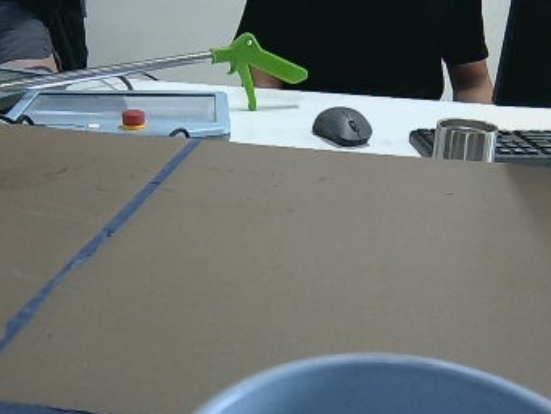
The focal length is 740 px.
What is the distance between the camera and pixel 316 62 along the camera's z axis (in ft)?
4.94

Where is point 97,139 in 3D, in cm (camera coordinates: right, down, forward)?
(-15.8, -6.0, 67.3)

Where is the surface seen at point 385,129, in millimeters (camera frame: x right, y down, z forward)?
(168, -118, 1128)

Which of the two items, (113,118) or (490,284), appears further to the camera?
(113,118)

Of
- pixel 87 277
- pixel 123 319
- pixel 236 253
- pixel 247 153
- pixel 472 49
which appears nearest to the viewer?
pixel 123 319

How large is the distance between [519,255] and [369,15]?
1094mm

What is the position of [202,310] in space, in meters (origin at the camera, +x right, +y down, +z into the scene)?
(-0.038, 0.054, 0.392)

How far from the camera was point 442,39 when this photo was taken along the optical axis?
1.52m

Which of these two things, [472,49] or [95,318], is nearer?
[95,318]

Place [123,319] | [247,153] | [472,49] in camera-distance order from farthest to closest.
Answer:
[472,49] > [247,153] > [123,319]

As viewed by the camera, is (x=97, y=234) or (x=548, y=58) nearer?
(x=97, y=234)

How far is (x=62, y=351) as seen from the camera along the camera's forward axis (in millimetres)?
352

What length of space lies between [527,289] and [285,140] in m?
0.66

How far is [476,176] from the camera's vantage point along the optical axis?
61.3cm

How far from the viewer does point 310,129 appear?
3.661ft

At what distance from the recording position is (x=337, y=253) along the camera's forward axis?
0.46 m

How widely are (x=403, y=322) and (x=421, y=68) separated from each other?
1211 mm

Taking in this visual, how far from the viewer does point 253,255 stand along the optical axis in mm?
458

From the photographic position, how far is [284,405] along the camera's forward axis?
158 millimetres

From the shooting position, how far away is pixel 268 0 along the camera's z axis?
1.52 metres

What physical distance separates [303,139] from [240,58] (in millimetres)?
194

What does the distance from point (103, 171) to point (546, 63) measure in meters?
0.41

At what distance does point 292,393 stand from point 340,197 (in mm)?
404
